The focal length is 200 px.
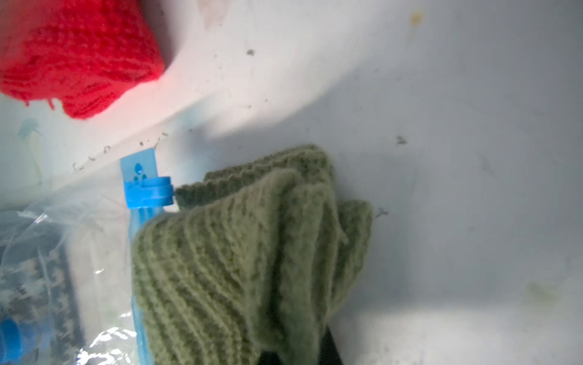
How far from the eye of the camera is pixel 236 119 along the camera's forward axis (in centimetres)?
11.9

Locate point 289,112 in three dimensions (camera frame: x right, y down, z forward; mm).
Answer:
(-2, -37, 107)

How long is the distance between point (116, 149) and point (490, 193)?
0.774 ft

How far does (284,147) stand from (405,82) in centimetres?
6.2

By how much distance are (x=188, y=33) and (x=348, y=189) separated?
131mm

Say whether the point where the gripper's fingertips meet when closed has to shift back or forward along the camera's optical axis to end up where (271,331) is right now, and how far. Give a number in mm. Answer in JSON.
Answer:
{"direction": "back", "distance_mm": 32}

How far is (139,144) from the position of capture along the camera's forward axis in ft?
0.50

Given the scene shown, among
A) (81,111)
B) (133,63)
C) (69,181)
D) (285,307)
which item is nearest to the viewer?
(285,307)

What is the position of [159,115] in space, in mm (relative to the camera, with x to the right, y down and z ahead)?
(-93, -47, 142)

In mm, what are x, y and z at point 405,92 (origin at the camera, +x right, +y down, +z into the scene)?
(49, -39, 89)

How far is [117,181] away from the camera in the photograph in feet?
0.54

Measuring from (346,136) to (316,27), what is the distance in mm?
51

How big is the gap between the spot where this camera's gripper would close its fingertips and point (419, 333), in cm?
6.0

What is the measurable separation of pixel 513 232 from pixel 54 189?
13.68 inches

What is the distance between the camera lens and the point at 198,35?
12.4 cm

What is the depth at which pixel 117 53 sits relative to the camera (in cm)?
10.7

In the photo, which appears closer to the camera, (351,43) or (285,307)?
(285,307)

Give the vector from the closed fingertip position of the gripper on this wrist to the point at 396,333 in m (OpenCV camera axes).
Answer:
(0.050, 0.016, 0.005)

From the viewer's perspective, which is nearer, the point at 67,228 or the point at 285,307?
the point at 285,307

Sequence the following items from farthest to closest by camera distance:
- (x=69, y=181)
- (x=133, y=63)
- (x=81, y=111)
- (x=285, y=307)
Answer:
(x=69, y=181) → (x=81, y=111) → (x=133, y=63) → (x=285, y=307)

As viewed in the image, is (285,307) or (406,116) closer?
(285,307)

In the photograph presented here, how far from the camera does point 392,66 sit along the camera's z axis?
9.0 cm

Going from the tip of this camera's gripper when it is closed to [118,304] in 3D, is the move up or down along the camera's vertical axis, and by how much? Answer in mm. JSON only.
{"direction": "down", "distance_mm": 44}

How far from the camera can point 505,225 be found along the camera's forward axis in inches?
3.20

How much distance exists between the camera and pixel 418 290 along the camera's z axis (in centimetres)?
9.5

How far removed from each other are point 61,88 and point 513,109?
23.1 cm

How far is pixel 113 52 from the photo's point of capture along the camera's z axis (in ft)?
0.35
